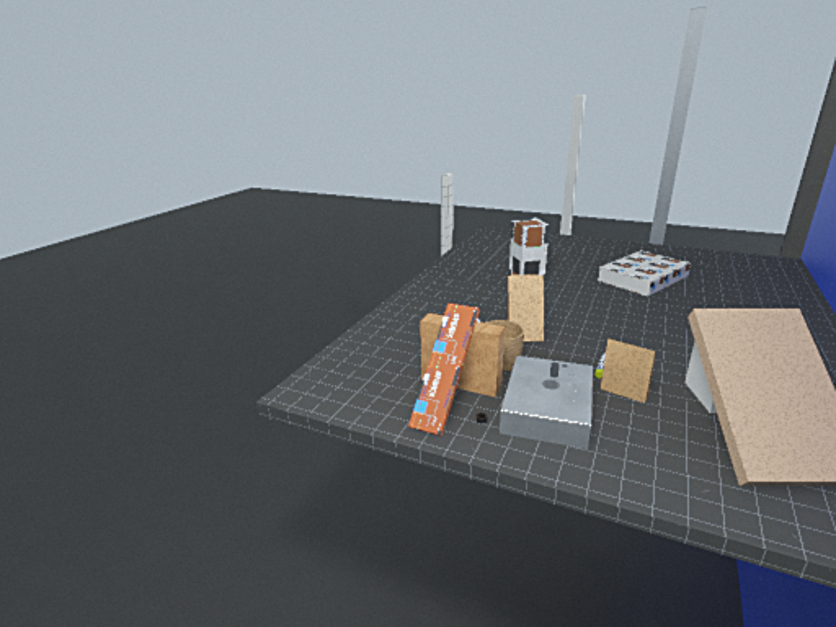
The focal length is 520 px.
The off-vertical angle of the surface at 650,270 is 89°.
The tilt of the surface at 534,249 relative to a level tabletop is 90°.
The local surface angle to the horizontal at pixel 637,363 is 90°.
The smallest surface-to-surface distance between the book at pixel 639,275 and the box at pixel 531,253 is 6 inches.
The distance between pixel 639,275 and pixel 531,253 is 10 inches.
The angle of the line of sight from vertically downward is 65°.
